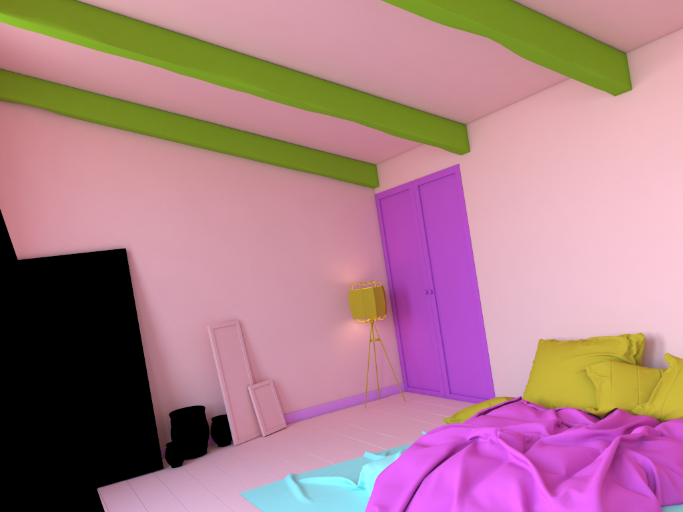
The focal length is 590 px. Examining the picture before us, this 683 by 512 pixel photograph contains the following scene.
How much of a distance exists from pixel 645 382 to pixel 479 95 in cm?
280

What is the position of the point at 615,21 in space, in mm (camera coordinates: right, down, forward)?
(1885, -1661, 4072)

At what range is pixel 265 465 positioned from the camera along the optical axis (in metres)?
5.35

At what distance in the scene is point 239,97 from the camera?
5821 millimetres

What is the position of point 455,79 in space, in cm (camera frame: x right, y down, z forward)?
(98, -158, 510)

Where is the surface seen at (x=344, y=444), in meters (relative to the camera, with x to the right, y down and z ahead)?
(0.03, 1.73, 5.64)

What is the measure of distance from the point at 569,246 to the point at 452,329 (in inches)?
75.7

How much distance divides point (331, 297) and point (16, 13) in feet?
14.3

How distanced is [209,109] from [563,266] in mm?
3835

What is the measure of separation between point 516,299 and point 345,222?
2.52 meters

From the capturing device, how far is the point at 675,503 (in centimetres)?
296

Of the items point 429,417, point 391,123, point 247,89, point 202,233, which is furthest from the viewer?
point 202,233

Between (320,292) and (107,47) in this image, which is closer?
(107,47)

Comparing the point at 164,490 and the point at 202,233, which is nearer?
the point at 164,490

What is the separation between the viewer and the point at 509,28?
3.89 metres

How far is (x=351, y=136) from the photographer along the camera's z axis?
6.63 m

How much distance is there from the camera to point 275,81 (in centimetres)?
506

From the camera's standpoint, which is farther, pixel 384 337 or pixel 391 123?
pixel 384 337

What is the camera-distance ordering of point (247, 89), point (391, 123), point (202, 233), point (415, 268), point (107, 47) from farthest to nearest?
point (415, 268) → point (202, 233) → point (391, 123) → point (247, 89) → point (107, 47)

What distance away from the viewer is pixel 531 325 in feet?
18.4

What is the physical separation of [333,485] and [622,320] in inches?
104

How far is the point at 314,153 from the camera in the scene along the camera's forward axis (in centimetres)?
716

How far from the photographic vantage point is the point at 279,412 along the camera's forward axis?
662cm
